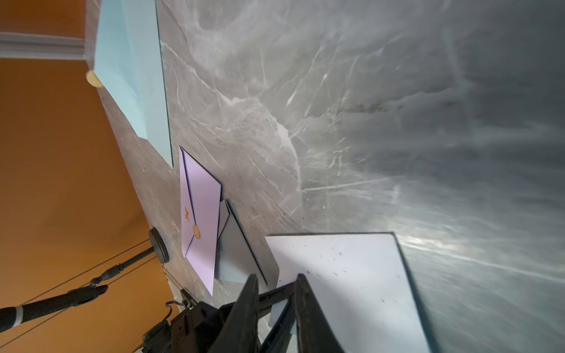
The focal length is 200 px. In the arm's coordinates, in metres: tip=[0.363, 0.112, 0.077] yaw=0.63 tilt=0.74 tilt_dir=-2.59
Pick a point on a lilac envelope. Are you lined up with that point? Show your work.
Lilac envelope: pixel (201, 188)
Going straight down, the gripper lands at: (341, 219)
Error right in the picture ≈ -0.202 m
Error up in the picture ≈ -0.047 m, ignoring height (the point only appears above the landing spot because of the viewpoint)
Picture right, in the arm's axes = (cos(yaw), sin(yaw)) = (cos(0.63), sin(0.63)) = (0.808, 0.589)
Picture up, in the arm's axes = (-sin(yaw), cos(yaw)) = (-0.589, 0.808)
Move = error right · picture right + error up · picture up = -0.202 · (0.808, 0.589) + (-0.047) · (-0.589, 0.808) = (-0.136, -0.157) m
Goal = tip + move = (0.363, 0.112) + (-0.136, -0.157) = (0.227, -0.045) m
Distance to move = √((-0.136)² + (-0.157)²) = 0.208 m
Lined up (within 0.02 m)? 0.208 ≥ 0.02, so no
